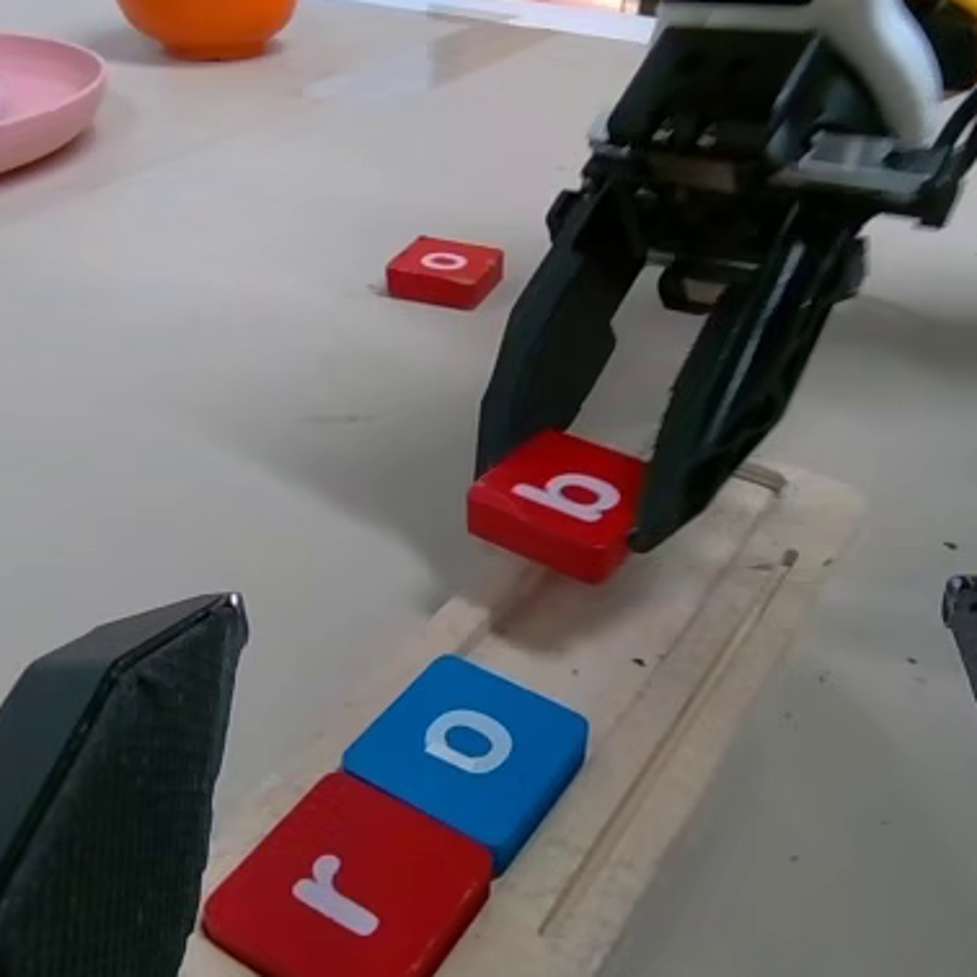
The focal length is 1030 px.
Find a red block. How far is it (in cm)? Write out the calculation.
Position in the image: (345, 908)
Edge pixels: (267, 836), (441, 962)
Size in pixels = √((441 - 267)² + (962 - 836)²) = 215 px
True size ≈ 3.2 cm
Distance from the camera = focal length · true size / size in pixels = 1030 · 3.2 / 215 = 15.3 cm
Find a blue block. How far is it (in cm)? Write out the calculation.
Position in the image: (476, 748)
Edge pixels: (399, 699), (552, 804)
Size in pixels = √((552 - 399)² + (804 - 699)²) = 186 px
True size ≈ 3.1 cm
Distance from the camera = focal length · true size / size in pixels = 1030 · 3.1 / 186 = 17.2 cm
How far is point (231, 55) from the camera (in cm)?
56.6
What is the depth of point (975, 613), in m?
0.098
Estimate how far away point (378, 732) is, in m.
0.167
